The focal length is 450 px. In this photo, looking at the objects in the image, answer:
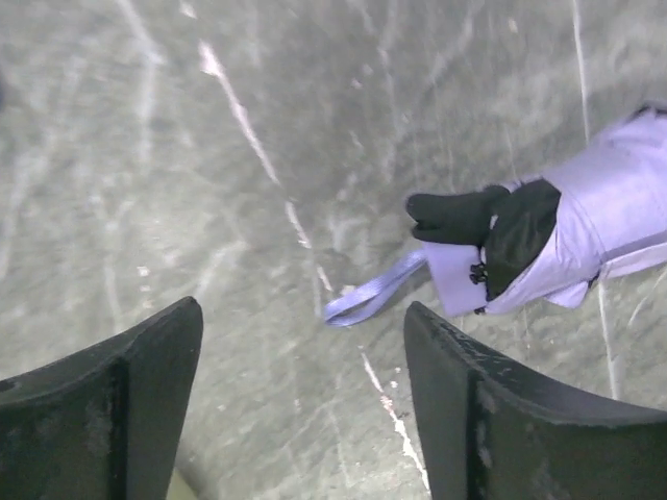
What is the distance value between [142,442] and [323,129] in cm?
20.9

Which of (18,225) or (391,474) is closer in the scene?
(391,474)

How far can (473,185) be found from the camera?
258mm

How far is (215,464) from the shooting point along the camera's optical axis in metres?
0.273

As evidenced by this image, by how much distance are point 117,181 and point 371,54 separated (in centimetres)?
17.6

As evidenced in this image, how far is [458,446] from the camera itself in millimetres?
88

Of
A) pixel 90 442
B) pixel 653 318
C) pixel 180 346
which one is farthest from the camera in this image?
pixel 653 318

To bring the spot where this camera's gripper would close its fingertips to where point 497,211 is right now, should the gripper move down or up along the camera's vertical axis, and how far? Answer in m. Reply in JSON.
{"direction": "up", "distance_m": 0.036}

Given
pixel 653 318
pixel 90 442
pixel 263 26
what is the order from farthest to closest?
pixel 263 26 → pixel 653 318 → pixel 90 442

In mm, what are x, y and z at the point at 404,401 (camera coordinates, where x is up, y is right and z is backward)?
(-88, 41, -261)

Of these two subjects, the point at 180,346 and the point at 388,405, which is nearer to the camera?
the point at 180,346

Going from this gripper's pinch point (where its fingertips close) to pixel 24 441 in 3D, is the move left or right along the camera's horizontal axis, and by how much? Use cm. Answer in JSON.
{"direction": "left", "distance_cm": 3.0}

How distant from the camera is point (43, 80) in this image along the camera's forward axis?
0.288m

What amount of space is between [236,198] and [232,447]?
0.499ft

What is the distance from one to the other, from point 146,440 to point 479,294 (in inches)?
6.52

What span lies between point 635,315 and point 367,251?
0.493ft

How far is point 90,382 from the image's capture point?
0.077m

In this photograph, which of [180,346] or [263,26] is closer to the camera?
[180,346]

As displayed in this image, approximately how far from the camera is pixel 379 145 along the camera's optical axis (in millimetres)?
264

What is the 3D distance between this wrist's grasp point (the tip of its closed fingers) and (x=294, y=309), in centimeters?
12.2

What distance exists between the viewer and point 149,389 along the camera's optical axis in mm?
99

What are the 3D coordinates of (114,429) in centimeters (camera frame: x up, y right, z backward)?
(-3.4, -4.1, -8.3)

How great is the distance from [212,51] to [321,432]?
0.792 ft

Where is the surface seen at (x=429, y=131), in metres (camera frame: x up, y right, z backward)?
(0.068, 0.055, -0.261)

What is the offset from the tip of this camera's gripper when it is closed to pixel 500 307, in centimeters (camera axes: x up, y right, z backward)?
(-0.8, 8.7, -6.0)

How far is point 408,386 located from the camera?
0.856 feet

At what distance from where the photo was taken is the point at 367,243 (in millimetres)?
264
